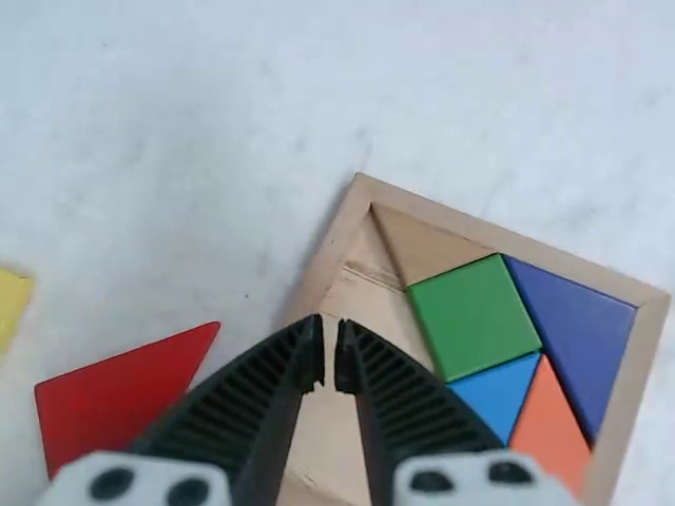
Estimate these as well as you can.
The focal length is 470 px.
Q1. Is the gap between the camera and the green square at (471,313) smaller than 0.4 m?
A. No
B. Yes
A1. B

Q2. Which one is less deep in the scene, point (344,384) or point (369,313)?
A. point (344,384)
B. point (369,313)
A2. A

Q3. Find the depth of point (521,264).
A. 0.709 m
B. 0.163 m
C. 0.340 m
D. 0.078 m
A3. B

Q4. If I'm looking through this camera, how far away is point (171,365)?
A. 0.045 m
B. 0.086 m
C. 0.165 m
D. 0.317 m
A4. C

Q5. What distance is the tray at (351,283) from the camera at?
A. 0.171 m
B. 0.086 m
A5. A

